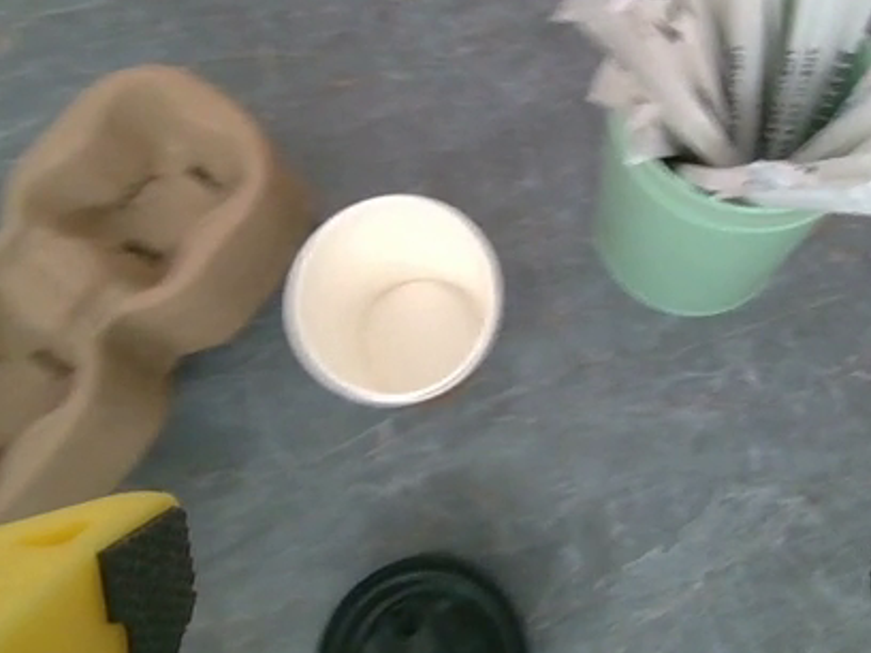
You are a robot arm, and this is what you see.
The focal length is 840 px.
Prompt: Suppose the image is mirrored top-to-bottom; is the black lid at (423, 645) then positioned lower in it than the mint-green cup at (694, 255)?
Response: No.

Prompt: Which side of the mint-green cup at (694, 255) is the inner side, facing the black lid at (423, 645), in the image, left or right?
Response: Left.

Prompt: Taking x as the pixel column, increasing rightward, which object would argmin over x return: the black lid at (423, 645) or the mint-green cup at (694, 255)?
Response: The black lid.

